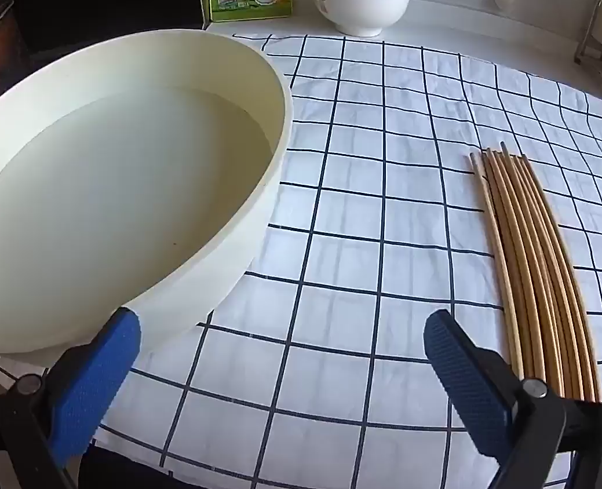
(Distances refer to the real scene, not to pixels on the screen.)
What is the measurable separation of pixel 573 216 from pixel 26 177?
477 millimetres

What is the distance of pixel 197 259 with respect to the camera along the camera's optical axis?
0.13 meters

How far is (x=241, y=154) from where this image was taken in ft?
0.80

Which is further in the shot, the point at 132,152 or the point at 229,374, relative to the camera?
the point at 132,152

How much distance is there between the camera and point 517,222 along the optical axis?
0.23m

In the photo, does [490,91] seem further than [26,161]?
Yes

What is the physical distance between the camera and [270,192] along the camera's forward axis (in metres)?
0.16

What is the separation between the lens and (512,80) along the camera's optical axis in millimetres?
338

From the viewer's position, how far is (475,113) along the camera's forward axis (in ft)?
1.05

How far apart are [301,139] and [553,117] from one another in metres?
0.31

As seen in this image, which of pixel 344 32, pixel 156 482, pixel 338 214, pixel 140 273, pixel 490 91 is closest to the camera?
pixel 156 482

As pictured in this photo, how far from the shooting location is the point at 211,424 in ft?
0.53

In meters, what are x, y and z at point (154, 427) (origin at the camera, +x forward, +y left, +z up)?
(0.158, 0.075, -0.099)

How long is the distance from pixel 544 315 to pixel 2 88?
1.610ft

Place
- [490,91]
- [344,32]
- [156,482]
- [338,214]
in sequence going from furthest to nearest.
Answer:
1. [344,32]
2. [490,91]
3. [338,214]
4. [156,482]

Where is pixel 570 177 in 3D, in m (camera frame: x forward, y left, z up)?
(0.272, -0.267, 0.058)

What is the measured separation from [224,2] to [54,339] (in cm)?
51.6

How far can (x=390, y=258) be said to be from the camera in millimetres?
224

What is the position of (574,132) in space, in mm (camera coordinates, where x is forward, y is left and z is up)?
(315, -330, 123)

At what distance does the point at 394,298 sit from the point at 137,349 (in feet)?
0.50

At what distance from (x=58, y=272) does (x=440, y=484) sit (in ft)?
0.83

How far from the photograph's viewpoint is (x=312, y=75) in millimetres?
346

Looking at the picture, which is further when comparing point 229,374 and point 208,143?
point 208,143
